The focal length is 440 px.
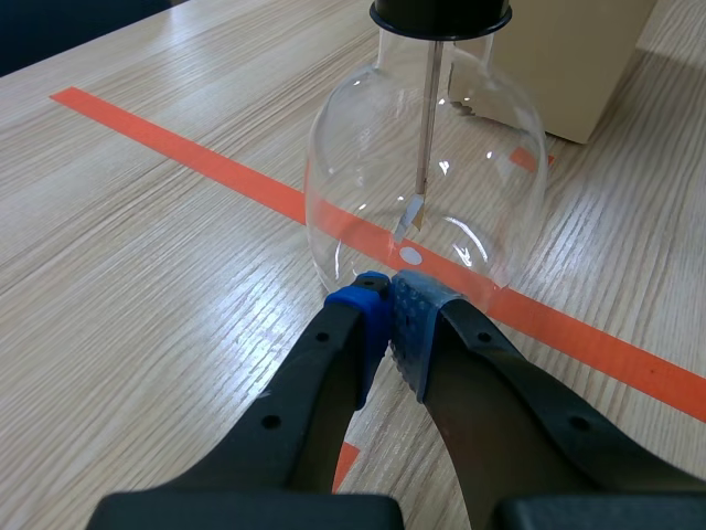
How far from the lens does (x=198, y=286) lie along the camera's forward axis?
204 millimetres

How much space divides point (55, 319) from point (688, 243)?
0.310m

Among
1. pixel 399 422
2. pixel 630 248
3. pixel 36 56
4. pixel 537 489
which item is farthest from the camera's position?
pixel 36 56

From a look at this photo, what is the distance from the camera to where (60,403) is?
0.552ft

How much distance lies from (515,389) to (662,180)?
0.237m

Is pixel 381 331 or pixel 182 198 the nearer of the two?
pixel 381 331

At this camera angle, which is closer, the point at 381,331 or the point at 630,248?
the point at 381,331

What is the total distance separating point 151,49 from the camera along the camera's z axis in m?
0.368

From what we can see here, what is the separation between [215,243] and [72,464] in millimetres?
112

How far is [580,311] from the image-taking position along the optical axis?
19.4cm

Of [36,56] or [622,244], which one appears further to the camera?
[36,56]

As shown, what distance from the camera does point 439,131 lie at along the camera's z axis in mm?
131

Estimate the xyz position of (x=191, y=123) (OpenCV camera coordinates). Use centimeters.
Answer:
(-11.2, -10.3, 29.3)

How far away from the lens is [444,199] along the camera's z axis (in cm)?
14.7

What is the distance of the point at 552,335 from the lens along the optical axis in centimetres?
18.7

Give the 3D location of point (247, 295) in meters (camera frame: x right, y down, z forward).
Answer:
(-0.050, 0.010, 0.201)

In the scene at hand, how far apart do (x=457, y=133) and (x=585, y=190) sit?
0.153m

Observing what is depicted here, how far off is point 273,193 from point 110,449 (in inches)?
5.82

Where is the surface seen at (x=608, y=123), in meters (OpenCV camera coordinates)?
(0.171, -0.102, 0.291)

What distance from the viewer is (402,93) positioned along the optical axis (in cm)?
12.7

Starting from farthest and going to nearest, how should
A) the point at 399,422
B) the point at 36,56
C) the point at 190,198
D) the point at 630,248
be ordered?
the point at 36,56
the point at 190,198
the point at 630,248
the point at 399,422

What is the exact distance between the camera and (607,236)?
22.4 cm

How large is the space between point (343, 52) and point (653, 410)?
12.99 inches
